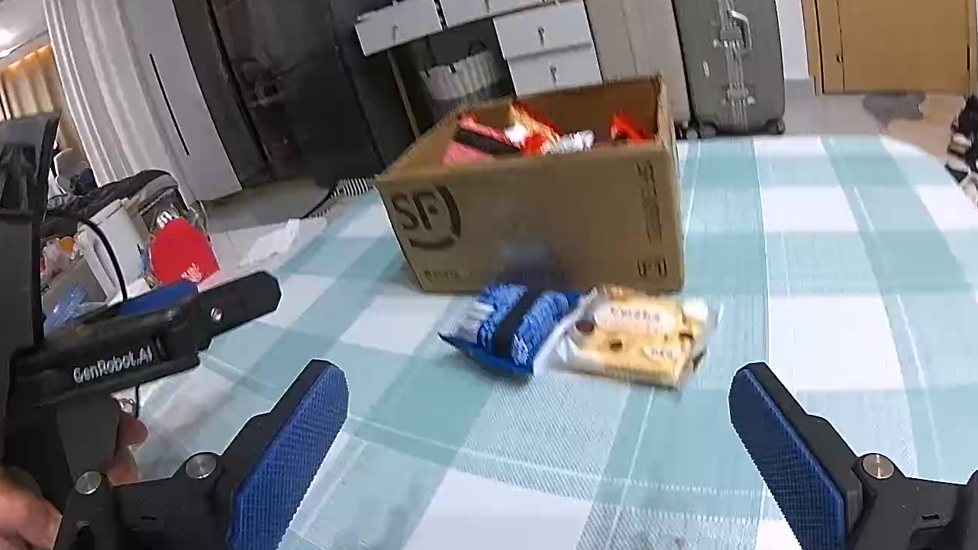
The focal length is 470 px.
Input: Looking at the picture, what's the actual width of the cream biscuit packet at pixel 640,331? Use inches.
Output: 3.2 inches
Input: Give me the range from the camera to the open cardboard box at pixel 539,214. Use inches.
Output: 12.0 inches
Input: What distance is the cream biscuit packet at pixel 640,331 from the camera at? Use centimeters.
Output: 26.4 centimeters
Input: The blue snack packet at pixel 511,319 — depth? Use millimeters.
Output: 288 millimeters
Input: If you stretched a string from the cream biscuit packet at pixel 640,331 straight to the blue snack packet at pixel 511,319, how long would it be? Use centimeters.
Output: 8.0 centimeters
